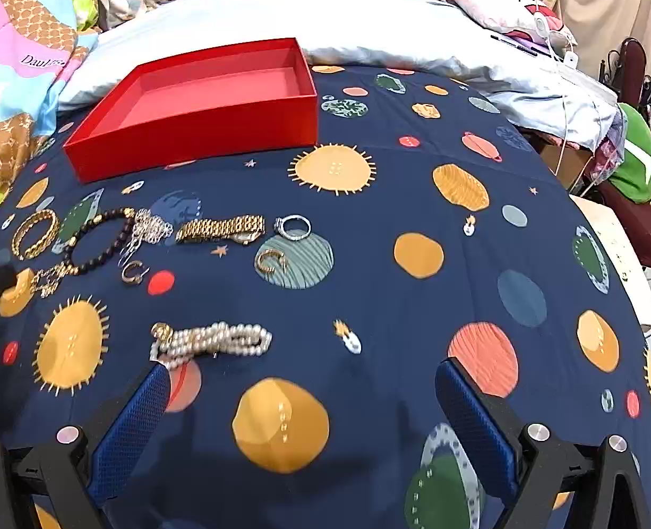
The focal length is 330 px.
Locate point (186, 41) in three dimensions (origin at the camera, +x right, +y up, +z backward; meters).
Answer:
(-0.243, 0.409, -0.456)

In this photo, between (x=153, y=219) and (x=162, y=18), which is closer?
(x=153, y=219)

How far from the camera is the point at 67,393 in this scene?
0.462 feet

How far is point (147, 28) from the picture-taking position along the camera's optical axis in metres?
0.61

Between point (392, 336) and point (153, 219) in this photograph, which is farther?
point (153, 219)

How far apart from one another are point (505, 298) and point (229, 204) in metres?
0.20

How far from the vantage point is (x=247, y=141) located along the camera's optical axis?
26.5cm

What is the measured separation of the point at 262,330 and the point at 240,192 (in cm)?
12.6

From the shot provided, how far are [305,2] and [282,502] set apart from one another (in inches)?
40.49

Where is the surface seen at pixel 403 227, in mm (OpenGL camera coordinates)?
(54, 26, -224)

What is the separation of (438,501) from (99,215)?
30.7 centimetres

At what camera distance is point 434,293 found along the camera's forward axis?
192 millimetres

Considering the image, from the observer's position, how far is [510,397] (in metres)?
0.15

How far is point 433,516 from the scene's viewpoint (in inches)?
4.55

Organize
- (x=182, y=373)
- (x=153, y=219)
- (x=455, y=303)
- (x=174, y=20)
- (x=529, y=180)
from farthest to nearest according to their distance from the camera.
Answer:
(x=174, y=20) → (x=529, y=180) → (x=153, y=219) → (x=455, y=303) → (x=182, y=373)

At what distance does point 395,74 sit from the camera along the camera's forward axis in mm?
422

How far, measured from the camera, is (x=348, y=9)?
65.9 centimetres
